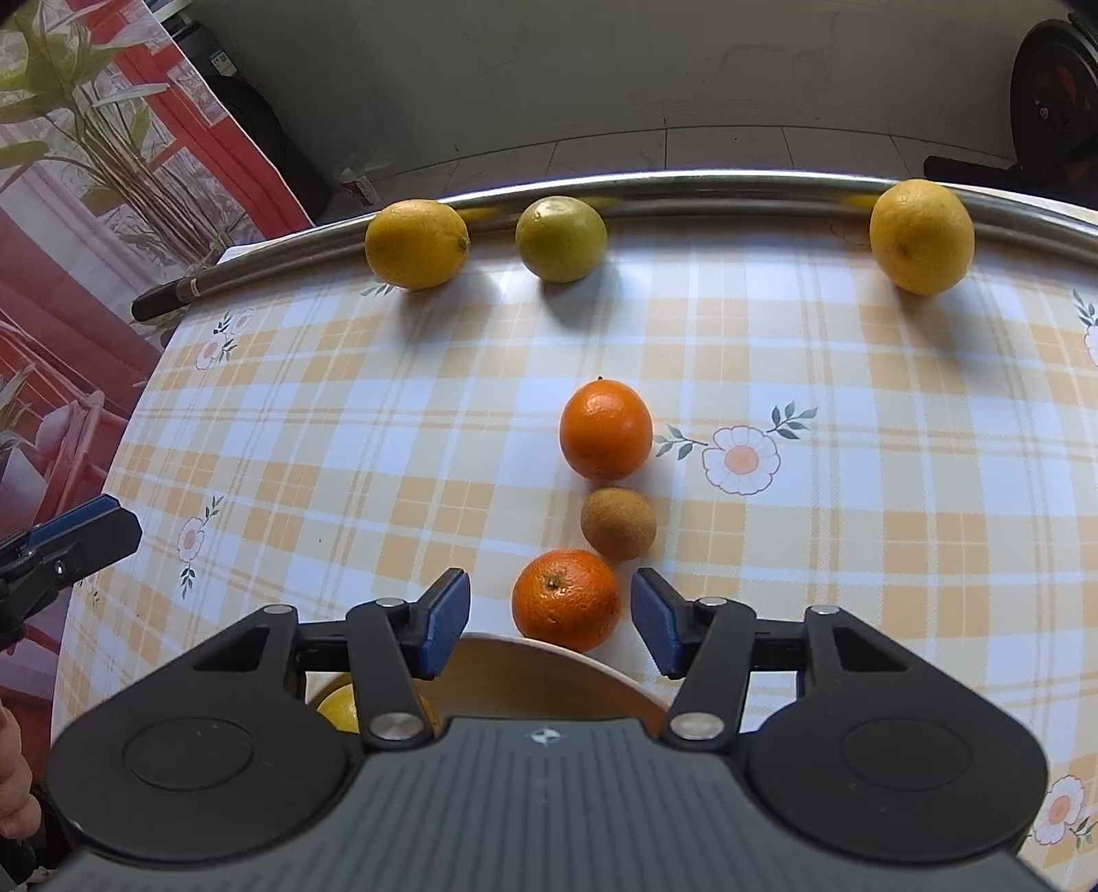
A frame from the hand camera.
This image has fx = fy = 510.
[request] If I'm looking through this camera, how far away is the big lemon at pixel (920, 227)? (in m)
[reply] 0.160
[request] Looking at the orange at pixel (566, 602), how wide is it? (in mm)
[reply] 36
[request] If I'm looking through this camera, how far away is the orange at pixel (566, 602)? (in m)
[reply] 0.161
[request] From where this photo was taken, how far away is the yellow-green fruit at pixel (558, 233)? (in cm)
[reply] 23.5
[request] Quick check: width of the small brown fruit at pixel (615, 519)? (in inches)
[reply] 1.1
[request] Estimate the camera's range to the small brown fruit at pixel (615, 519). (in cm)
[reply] 17.5
